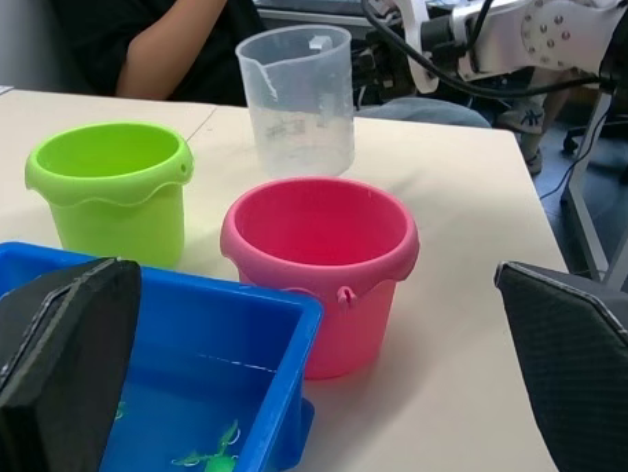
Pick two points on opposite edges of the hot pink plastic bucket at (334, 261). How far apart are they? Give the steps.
Real size ≈ 12.4 cm
Endpoints: (279, 180), (384, 334)
Apparent size = √((384 − 279)² + (334 − 180)²) = 186 px
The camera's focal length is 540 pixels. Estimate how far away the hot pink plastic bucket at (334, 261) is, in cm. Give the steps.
Depth = focal length × real size / apparent size = 540 × 12.4 / 186 = 36.0 cm
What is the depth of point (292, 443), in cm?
26.7
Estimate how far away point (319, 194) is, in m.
0.374
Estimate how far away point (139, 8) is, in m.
0.863
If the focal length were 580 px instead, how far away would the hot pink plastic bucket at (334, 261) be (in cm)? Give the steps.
Depth = focal length × real size / apparent size = 580 × 12.4 / 186 = 38.7 cm
